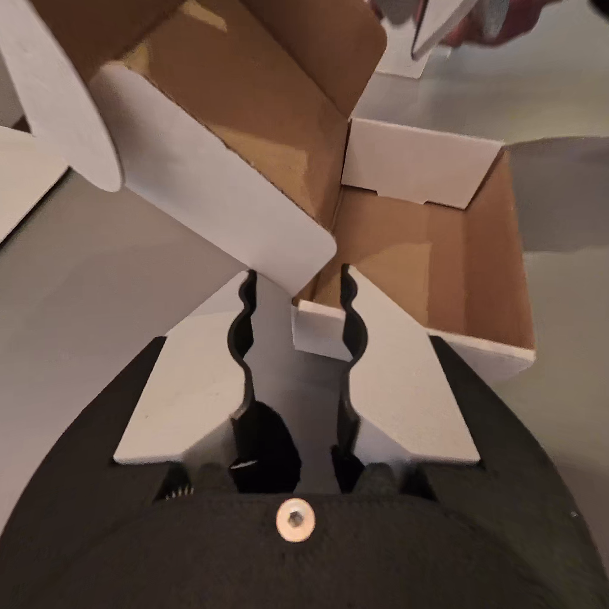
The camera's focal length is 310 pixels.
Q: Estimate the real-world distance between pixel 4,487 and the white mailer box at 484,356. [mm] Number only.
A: 250
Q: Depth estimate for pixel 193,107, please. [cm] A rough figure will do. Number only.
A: 13
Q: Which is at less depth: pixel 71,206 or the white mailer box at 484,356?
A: white mailer box at 484,356
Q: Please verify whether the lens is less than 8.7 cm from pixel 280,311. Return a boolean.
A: False
